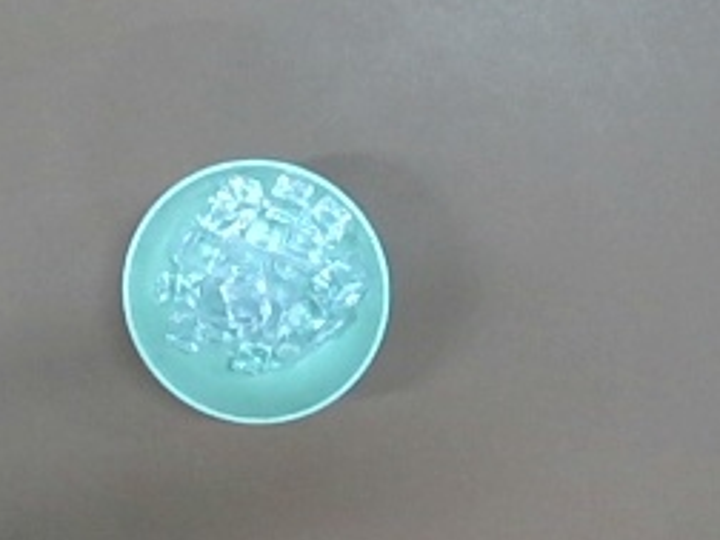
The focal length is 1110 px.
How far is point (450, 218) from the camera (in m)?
0.603
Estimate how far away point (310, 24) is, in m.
0.584
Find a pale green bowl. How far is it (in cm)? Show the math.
Position in the image: (164, 350)
Edge pixels: (121, 292), (390, 292)
Size in pixels = 390 − 121 = 269 px
Real size ≈ 13.7 cm
Depth = focal length × real size ÷ size in pixels = 1110 × 13.7 ÷ 269 = 56.5 cm
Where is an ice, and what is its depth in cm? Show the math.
Position in the image: (261, 275)
Edge pixels: (225, 357), (312, 184)
Size in pixels = √((312 − 225)² + (357 − 184)²) = 194 px
Real size ≈ 10.5 cm
Depth = focal length × real size ÷ size in pixels = 1110 × 10.5 ÷ 194 = 60.1 cm
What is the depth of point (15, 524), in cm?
63.5
